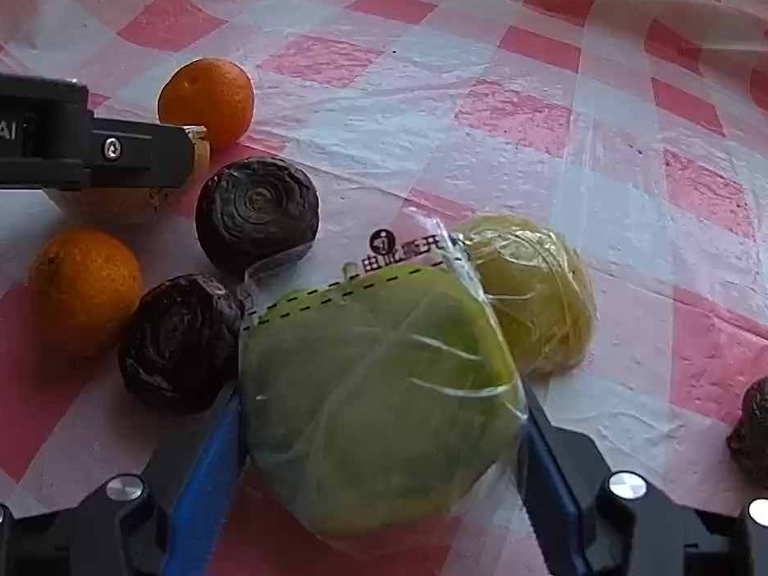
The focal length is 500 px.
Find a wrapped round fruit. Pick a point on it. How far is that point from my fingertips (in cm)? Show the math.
Where the fingertips would meet: at (382, 403), depth ~ 12.9 cm
Wrapped round fruit: at (530, 291), depth ~ 13.4 cm
Forward = object depth - fingertip depth = 13.4 - 12.9 = 0.5 cm
Right of the fingertips ~ 4.1 cm
Down from the fingertips ~ -2.9 cm
Distance = sqrt(forward**2 + right**2 + down**2) = sqrt(0.5**2 + 4.1**2 + (-2.9)**2) = 5.0 cm
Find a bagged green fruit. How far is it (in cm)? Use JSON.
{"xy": [380, 405], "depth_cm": 9.9}
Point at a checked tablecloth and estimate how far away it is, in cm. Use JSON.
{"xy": [543, 72], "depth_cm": 28.8}
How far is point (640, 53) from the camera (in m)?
0.348
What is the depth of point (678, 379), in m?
0.149
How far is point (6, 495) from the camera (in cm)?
10.3
